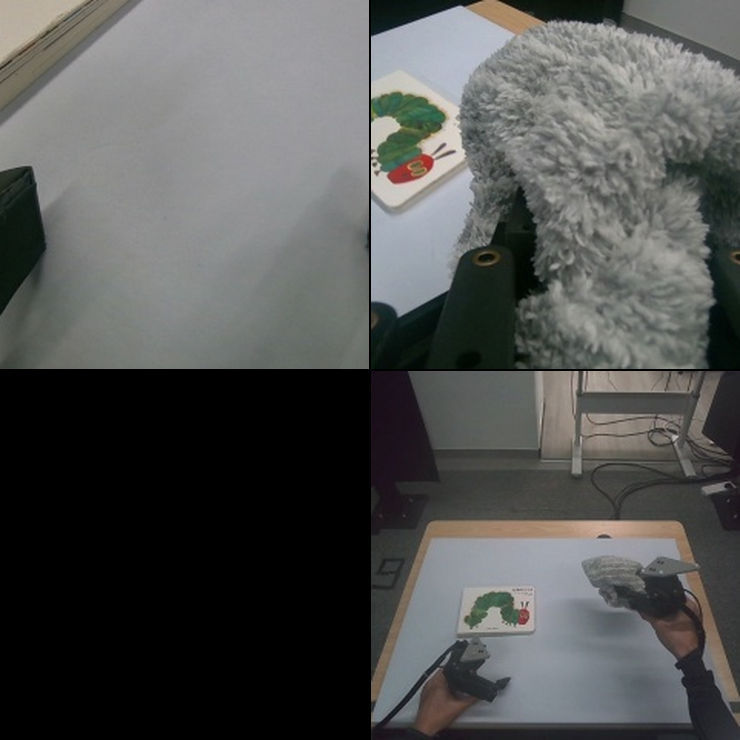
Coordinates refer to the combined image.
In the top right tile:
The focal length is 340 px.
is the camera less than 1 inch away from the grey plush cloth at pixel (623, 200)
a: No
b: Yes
a: No

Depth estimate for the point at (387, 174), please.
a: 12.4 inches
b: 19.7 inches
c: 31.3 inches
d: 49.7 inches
a: 12.4 inches

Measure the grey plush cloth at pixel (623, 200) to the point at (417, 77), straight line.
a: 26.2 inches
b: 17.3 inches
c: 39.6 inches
b: 17.3 inches

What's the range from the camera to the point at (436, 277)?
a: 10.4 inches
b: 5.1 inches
a: 10.4 inches

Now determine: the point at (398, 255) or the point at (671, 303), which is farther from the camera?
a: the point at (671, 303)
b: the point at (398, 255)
b: the point at (398, 255)

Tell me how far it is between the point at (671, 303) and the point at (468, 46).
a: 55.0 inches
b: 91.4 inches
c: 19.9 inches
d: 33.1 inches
c: 19.9 inches

